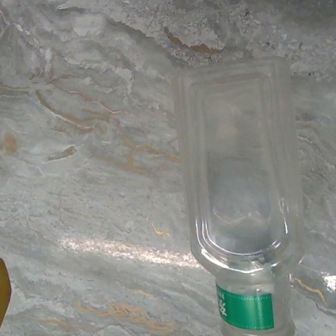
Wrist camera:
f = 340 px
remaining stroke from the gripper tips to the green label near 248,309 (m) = 0.05
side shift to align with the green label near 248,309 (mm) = right: 37
